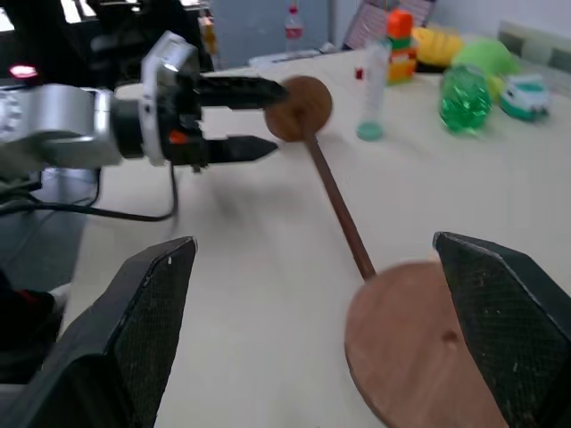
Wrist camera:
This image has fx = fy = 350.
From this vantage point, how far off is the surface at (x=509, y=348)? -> Around 6.9 centimeters
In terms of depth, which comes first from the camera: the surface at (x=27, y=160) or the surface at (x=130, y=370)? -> The surface at (x=130, y=370)
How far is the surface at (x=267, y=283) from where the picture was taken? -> Around 29.0 centimeters
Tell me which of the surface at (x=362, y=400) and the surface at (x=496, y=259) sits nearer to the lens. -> The surface at (x=496, y=259)
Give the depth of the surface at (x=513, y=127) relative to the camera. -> Around 46.0 centimeters
